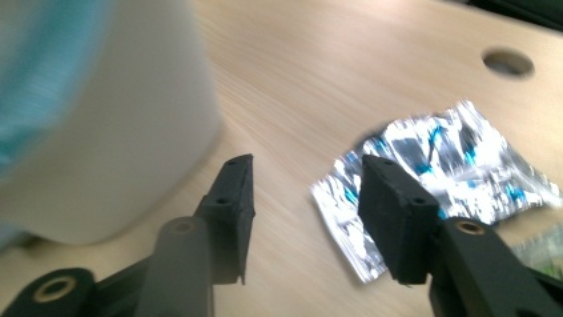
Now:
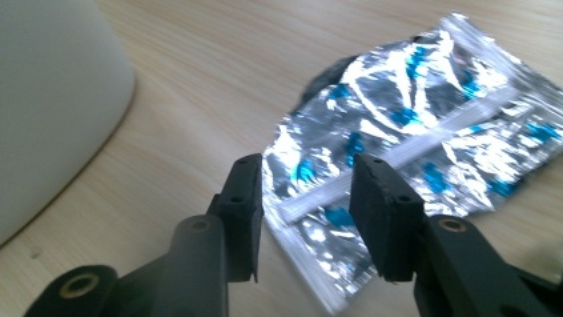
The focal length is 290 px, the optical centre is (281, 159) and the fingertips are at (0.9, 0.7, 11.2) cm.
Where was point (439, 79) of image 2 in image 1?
[449, 145]
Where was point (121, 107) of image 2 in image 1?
[209, 139]
